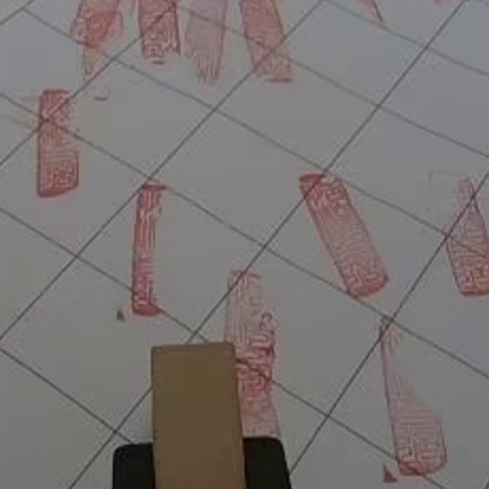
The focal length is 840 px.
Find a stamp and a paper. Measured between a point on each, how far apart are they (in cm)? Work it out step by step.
Stamp: pixel (345, 237), depth ≈ 21.4 cm
Paper: pixel (317, 128), depth ≈ 22.7 cm
Offset in the image plane ≈ 3.0 cm
Depth offset = 22.7 - 21.4 = 1.3 cm
Distance = √(offset in the image plane² + depth offset²) = √(3.0² + 1.3²) = 3.3 cm
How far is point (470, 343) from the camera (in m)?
0.201
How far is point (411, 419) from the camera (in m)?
0.196
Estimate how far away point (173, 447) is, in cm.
16.8
